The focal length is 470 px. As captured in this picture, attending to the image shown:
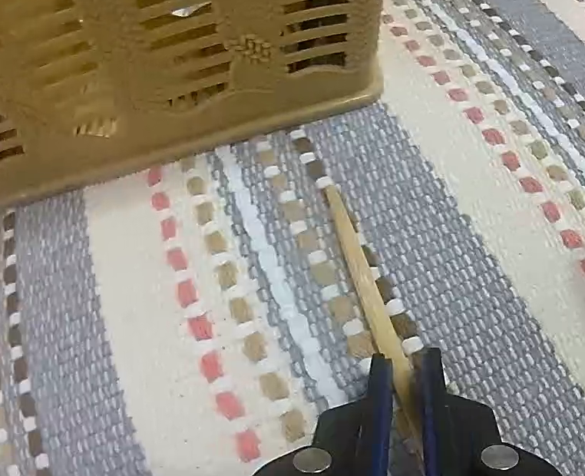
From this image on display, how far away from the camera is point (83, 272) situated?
15.8 cm

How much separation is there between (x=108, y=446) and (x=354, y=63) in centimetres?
15.6

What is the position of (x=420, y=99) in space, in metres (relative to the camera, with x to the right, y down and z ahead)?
(0.051, -0.058, 0.184)

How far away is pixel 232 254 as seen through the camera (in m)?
0.15

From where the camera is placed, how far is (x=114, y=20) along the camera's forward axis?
0.13 m

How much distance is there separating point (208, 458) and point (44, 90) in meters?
0.13

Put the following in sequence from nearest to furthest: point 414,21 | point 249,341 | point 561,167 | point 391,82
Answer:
1. point 249,341
2. point 561,167
3. point 391,82
4. point 414,21

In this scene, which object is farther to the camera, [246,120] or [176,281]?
[246,120]

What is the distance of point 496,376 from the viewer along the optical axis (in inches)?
4.90

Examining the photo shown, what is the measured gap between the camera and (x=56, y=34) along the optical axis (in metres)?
0.12

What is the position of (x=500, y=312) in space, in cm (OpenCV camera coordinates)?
(6.4, 2.3, 13.5)

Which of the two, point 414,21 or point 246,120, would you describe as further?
point 414,21

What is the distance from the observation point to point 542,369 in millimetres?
123

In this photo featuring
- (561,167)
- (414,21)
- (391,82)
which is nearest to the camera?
(561,167)

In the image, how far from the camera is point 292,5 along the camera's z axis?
14.2cm

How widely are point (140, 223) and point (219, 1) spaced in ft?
0.26

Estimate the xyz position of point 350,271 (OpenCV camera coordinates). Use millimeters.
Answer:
(18, 10, 147)

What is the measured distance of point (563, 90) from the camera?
18.4cm

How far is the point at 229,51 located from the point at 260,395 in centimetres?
10.9

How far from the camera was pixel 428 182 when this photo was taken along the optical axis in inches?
6.40

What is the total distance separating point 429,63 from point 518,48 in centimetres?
5.1

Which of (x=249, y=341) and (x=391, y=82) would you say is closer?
(x=249, y=341)

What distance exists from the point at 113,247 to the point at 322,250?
0.248 ft
